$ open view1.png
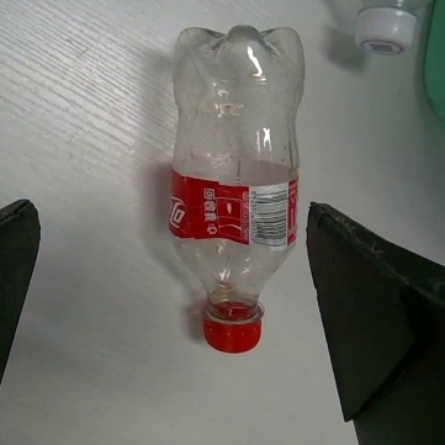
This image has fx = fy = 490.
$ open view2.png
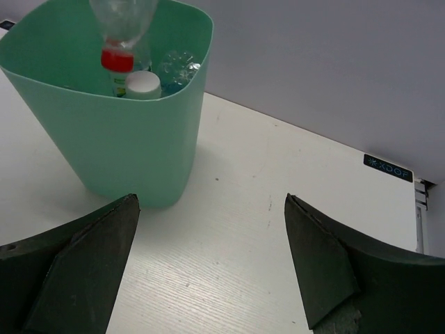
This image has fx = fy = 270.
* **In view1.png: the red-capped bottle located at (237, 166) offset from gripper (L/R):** Right: 2.7 cm
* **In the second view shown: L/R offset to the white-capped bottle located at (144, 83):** Left: 8.4 cm
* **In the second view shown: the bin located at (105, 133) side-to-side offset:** Left: 12.1 cm
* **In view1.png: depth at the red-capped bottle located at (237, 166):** 21.2 cm
